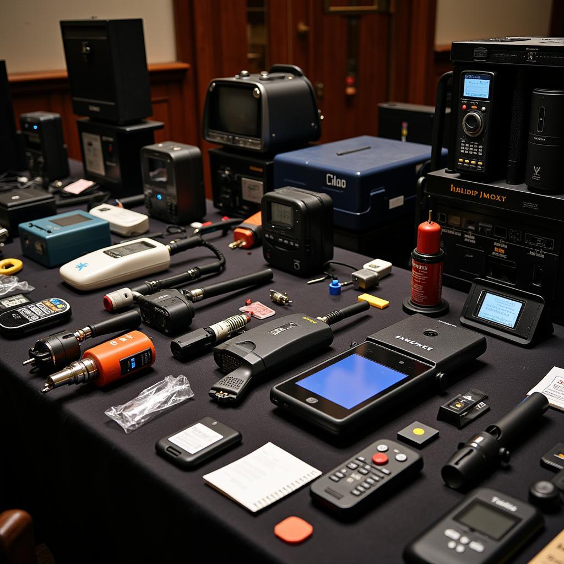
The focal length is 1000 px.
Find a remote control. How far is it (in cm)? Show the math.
Location: (366, 477)
Opposite edges: (315, 500), (417, 453)
Span in pixels = √((417 - 315)² + (500 - 453)²) = 112 px
Real span ≈ 12.6 cm
Distance = focal length · real span / span in pixels = 1000 · 12.6 / 112 = 112.5 cm
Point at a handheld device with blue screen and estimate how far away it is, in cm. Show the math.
Location: (377, 374)
Opposite edges: (282, 409), (475, 333)
Span in pixels = √((475 - 282)² + (409 - 333)²) = 207 px
Real span ≈ 26.8 cm
Distance = focal length · real span / span in pixels = 1000 · 26.8 / 207 = 129.5 cm
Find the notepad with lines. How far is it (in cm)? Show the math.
Location: (262, 476)
Opposite edges: (208, 484), (320, 471)
Span in pixels = √((320 - 208)² + (484 - 471)²) = 113 px
Real span ≈ 13.0 cm
Distance = focal length · real span / span in pixels = 1000 · 13.0 / 113 = 115.0 cm
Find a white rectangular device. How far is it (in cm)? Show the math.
Location: (116, 264)
Opposite edges: (62, 277), (169, 251)
Span in pixels = √((169 - 62)² + (277 - 251)²) = 110 px
Real span ≈ 18.4 cm
Distance = focal length · real span / span in pixels = 1000 · 18.4 / 110 = 167.3 cm
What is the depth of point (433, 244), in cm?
147.4
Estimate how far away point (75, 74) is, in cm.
225.7
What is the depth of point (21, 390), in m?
1.371
